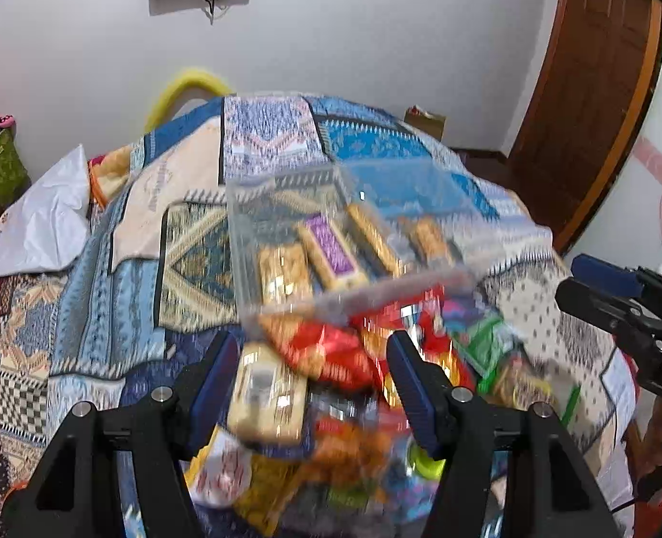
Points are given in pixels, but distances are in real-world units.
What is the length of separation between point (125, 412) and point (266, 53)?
1357 mm

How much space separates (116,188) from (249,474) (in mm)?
645

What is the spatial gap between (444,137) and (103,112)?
6.279 feet

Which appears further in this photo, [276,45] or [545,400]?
[276,45]

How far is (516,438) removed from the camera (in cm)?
5.9

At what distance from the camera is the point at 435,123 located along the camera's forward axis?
1195mm

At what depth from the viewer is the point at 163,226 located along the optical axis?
31.9cm

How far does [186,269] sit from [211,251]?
3.7 centimetres

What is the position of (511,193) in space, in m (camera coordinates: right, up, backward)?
(0.359, 0.145, -0.490)

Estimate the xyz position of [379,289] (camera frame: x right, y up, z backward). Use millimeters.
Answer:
(38, -16, -228)

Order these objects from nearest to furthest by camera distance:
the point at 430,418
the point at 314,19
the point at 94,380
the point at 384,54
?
the point at 430,418
the point at 94,380
the point at 314,19
the point at 384,54

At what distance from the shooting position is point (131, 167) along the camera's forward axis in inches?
20.07

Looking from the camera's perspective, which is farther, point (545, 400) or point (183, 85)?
point (183, 85)

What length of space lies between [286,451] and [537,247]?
16.84 inches

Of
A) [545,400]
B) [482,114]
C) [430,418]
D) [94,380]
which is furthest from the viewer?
[482,114]

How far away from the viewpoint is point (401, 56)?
116.6 centimetres

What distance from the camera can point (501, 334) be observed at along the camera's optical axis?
0.24m

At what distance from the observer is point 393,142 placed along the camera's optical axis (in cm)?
51.4

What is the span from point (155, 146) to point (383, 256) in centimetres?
53.8

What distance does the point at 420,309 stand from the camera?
0.805 feet

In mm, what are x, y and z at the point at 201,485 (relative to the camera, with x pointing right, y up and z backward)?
(-90, -157, -154)

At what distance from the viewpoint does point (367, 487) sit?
0.559ft

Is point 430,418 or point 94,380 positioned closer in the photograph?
point 430,418
